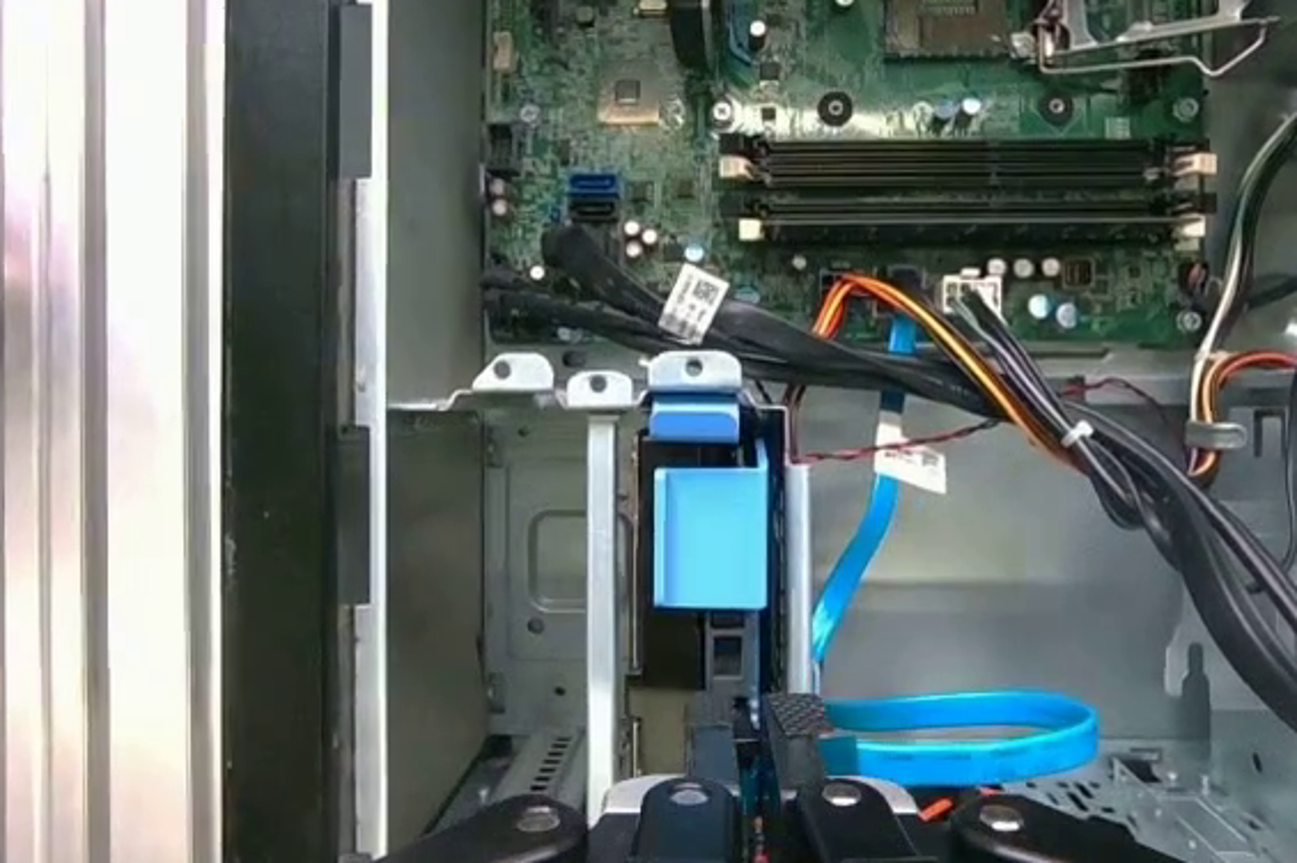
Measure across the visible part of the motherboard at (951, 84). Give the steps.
Real size ≈ 24.2 cm
Opposite edges: (487, 84), (1201, 84)
Size in pixels = 1201 - 487 = 714 px
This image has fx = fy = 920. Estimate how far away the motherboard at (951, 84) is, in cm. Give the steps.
Depth = focal length * real size / size in pixels = 920 * 24.2 / 714 = 31.2 cm
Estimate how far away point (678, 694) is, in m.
0.175
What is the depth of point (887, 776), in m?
0.161
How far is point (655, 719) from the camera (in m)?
0.175
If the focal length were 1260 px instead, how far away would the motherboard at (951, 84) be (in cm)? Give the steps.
Depth = focal length * real size / size in pixels = 1260 * 24.2 / 714 = 42.7 cm
